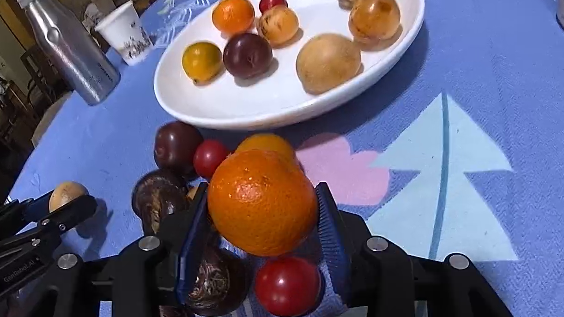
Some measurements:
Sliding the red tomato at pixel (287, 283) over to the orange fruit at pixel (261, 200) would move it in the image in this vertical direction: up.
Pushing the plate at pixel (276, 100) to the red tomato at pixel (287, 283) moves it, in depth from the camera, closer
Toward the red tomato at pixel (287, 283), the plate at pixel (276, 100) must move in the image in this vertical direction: down.
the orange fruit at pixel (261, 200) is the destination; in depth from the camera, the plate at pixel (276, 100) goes closer
